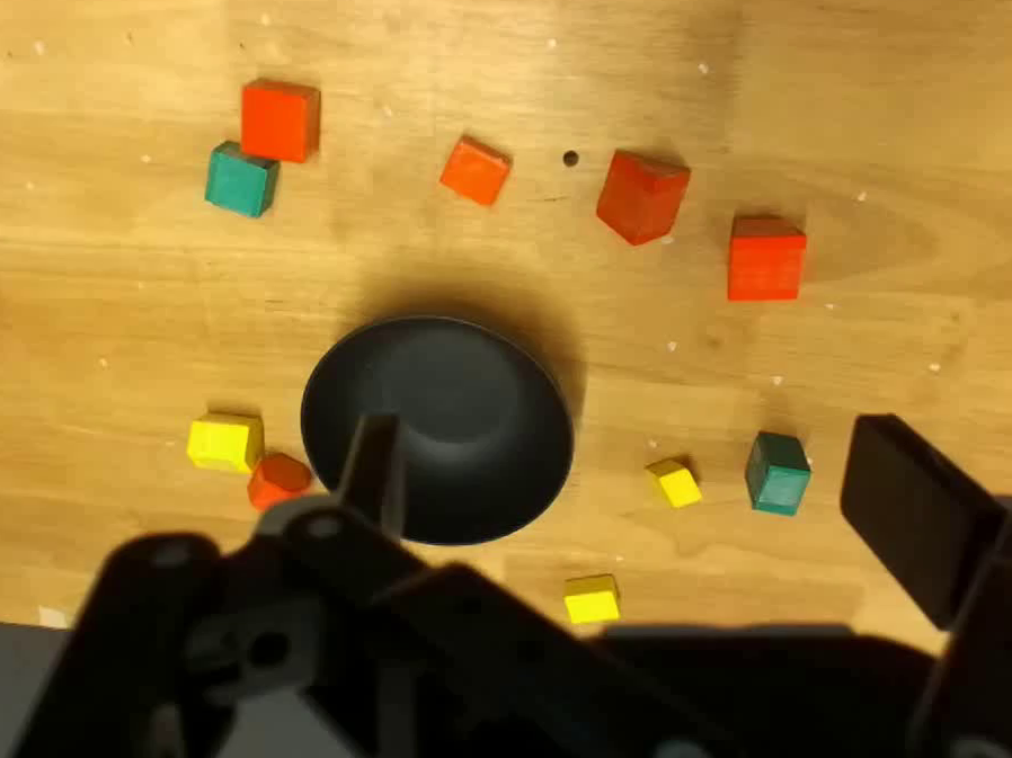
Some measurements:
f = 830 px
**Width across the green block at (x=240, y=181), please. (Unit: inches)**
1.6

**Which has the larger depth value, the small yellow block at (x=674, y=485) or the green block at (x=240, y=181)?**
small yellow block

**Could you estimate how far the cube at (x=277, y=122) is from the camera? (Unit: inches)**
18.2

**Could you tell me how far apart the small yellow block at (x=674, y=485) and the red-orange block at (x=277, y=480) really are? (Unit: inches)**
10.9

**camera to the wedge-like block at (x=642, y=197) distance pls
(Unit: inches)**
17.8

